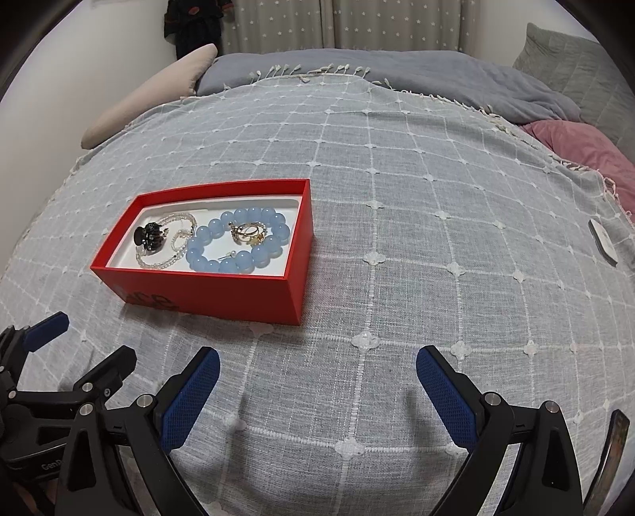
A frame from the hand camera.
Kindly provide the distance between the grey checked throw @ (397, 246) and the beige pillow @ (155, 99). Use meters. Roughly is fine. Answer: ~0.96 m
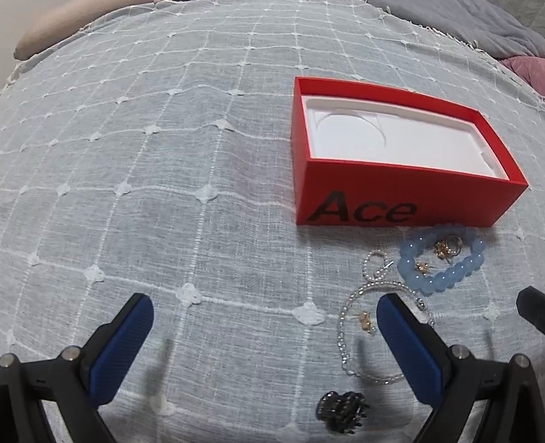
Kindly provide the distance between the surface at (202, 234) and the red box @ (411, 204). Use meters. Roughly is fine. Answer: ~0.13 m
